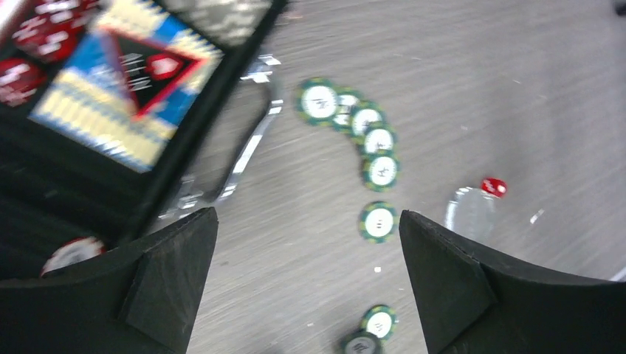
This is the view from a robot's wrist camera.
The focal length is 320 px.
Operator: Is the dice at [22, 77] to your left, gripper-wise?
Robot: Yes.
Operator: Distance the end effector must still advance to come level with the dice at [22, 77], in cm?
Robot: 7 cm.
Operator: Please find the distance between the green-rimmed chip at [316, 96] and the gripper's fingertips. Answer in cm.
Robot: 14 cm.
